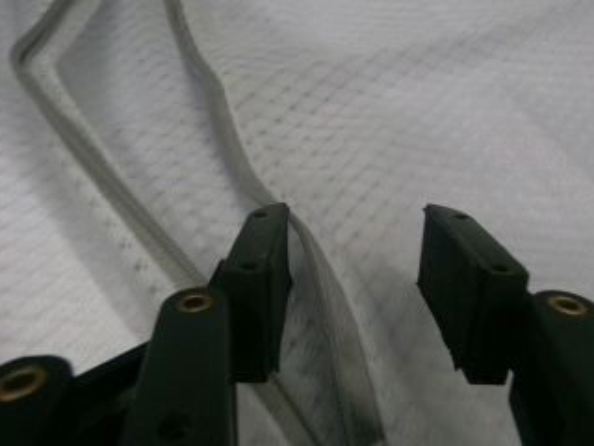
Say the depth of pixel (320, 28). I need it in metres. Around 0.165 metres.
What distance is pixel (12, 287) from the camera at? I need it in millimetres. Looks like 110 millimetres.
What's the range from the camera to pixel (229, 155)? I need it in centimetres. It's roughly 12.9 centimetres from the lens.
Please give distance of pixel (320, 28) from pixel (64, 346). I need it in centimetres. They're about 14.4 centimetres apart.
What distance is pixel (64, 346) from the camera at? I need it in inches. Estimated at 4.0 inches.
